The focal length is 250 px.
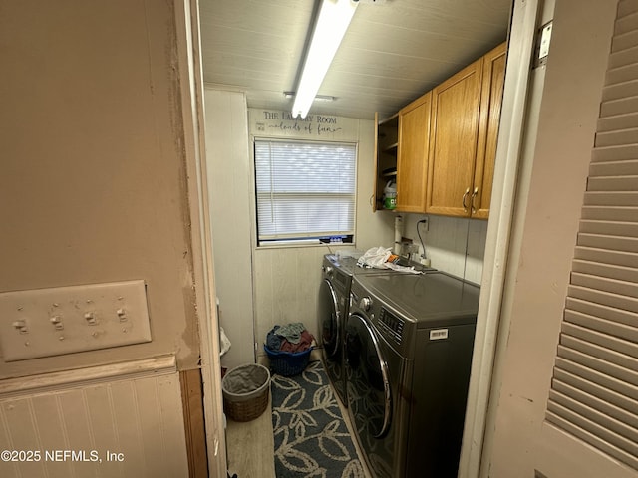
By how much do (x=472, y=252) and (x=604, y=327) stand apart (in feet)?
4.43

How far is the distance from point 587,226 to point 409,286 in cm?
107

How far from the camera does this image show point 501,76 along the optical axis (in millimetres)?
1170

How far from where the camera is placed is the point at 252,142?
2309mm

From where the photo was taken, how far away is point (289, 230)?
255 centimetres

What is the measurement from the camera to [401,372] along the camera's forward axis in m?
1.06

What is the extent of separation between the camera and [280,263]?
2518 millimetres

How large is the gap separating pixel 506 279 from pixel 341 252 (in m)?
1.80

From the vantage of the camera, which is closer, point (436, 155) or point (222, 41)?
point (222, 41)

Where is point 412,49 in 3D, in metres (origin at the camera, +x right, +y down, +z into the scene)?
(0.51, -1.03, 1.37)

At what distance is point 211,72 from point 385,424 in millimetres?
2270

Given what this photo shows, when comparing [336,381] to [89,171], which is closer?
[89,171]

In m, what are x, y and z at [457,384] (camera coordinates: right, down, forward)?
(0.61, 0.65, 1.11)

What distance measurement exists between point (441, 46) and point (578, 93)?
3.75ft

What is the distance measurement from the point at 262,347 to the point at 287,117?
228 centimetres

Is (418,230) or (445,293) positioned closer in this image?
(445,293)

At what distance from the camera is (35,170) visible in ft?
1.59

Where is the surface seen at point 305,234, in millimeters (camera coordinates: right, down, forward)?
(-139, -46, 2596)

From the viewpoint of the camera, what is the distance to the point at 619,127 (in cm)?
45

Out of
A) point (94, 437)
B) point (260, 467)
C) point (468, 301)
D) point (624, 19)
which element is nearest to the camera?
point (624, 19)

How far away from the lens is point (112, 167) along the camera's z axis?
515 millimetres

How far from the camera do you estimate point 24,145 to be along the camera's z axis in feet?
1.56

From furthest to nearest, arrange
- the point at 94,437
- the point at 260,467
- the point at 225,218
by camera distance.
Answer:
the point at 225,218, the point at 260,467, the point at 94,437
